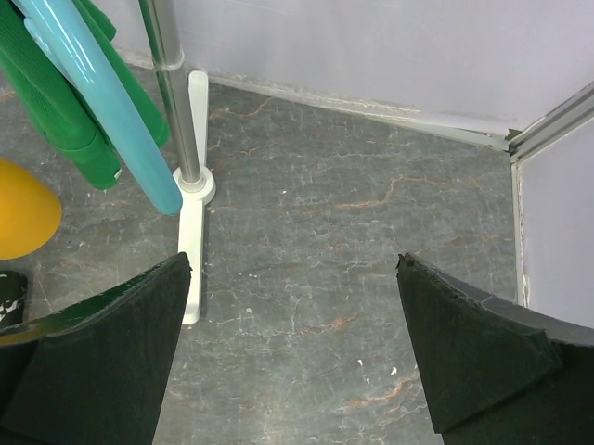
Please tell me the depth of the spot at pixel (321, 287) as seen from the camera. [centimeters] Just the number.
49.9
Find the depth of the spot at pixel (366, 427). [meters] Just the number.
0.452
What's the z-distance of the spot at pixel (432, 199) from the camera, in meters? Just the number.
0.569
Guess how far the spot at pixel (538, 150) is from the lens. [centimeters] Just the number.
60.9
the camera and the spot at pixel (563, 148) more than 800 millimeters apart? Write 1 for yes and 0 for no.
0
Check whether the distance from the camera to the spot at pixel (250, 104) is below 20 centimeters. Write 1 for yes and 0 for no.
0
